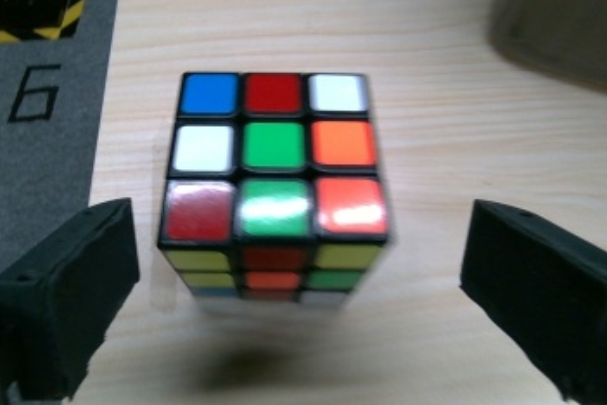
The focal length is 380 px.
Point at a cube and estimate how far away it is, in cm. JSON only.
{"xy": [275, 227], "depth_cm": 8.7}
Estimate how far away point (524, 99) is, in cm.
18.3
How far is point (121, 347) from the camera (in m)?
0.129
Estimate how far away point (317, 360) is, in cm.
12.7
